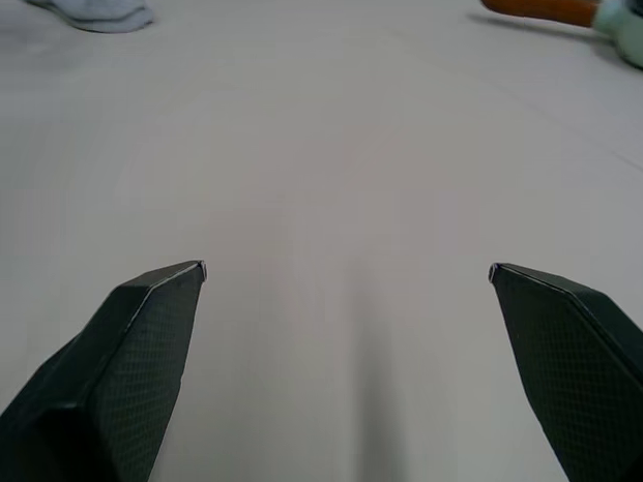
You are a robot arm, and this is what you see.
Operator: How far away from the viewer does the spot at (567, 356) sit?
Robot: The photo places the spot at (567, 356) at a depth of 2.7 inches.
Operator: Using depth, how far is the spot at (180, 308) from the spot at (150, 394)?
Robot: As the crow flies, the spot at (180, 308) to the spot at (150, 394) is 0.8 inches.
Operator: How far from the camera would you say the spot at (555, 355) is?
Robot: The camera is separated from the spot at (555, 355) by 2.9 inches.
Operator: What is the distance between the camera and the spot at (150, 394)?
Robot: The spot at (150, 394) has a depth from the camera of 2.7 inches.
Operator: how far past the spot at (180, 308) is the spot at (346, 271), depth-wise
Robot: Taking the spot at (180, 308) as the reference, the spot at (346, 271) is farther away by 4.7 inches.
